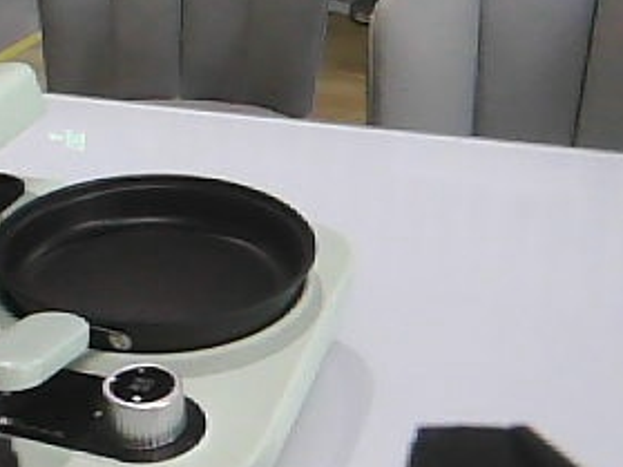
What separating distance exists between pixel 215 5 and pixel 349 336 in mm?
1269

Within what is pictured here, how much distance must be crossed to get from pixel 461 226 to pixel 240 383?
0.33 metres

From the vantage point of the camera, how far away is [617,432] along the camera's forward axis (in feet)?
1.84

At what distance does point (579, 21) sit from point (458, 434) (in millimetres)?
1278

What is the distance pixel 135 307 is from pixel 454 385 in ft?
0.58

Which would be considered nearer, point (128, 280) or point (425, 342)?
point (128, 280)

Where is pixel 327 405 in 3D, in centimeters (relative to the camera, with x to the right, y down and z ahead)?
(0.7, 8.7, 56.3)

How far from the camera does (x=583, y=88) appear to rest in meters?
1.34

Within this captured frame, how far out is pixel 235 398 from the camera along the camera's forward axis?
45.9cm

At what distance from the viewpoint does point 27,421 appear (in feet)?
1.43

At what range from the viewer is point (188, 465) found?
0.42 m

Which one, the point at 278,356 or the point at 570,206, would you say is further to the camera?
the point at 570,206

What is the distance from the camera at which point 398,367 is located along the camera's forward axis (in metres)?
0.60

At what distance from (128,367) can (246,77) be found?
143.3 cm

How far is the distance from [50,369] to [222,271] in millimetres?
167

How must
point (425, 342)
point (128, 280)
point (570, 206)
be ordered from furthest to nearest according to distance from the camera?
point (570, 206)
point (425, 342)
point (128, 280)

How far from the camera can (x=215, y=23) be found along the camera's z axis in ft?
5.96

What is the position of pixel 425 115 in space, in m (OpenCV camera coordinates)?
(0.132, -0.139, 1.312)

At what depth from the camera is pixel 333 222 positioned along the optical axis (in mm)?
759

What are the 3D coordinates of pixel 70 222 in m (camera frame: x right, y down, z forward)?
(-0.131, -0.006, 0.588)

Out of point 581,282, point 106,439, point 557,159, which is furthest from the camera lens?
point 557,159

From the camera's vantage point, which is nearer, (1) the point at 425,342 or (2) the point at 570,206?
(1) the point at 425,342

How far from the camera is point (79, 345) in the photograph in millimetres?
435
